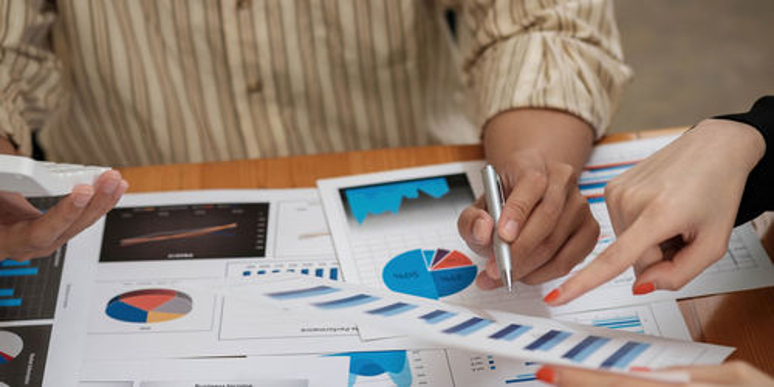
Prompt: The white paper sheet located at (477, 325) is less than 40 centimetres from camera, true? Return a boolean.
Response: false

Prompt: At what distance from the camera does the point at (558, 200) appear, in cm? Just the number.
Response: 77.0

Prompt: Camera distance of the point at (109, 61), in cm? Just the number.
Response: 99.0

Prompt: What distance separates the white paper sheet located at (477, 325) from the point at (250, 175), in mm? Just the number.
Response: 293

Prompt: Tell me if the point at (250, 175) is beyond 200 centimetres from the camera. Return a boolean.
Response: false

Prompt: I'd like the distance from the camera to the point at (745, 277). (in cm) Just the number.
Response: 81.0

